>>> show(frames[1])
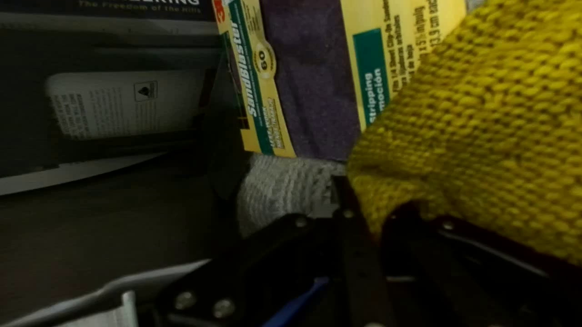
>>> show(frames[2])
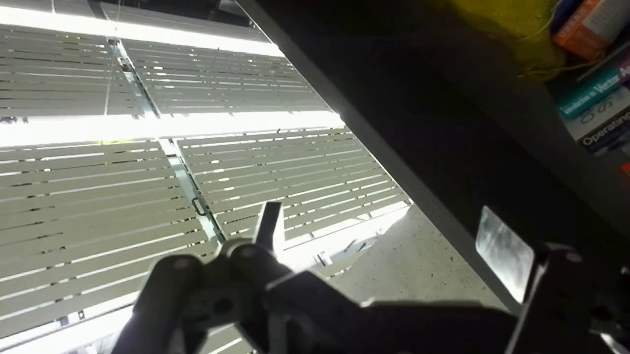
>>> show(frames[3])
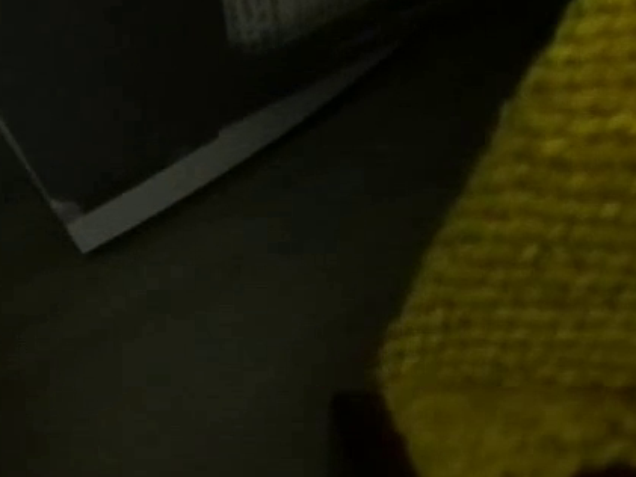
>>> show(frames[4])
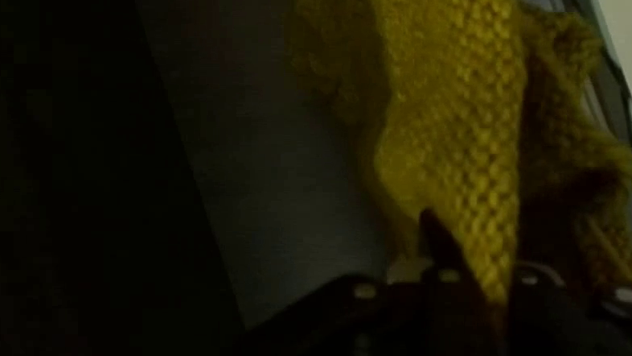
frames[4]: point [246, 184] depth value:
46 cm
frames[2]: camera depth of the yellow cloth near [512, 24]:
38 cm
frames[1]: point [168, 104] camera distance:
31 cm
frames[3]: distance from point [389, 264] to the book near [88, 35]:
17 cm
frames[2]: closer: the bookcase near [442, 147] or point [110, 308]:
the bookcase near [442, 147]
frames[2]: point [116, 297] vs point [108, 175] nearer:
point [116, 297]
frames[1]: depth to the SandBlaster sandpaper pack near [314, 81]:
18 cm
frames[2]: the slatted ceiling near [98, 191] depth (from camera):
322 cm
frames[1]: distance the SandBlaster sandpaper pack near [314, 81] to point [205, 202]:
25 cm
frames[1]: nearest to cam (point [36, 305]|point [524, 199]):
point [524, 199]
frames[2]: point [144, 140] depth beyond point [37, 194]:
84 cm
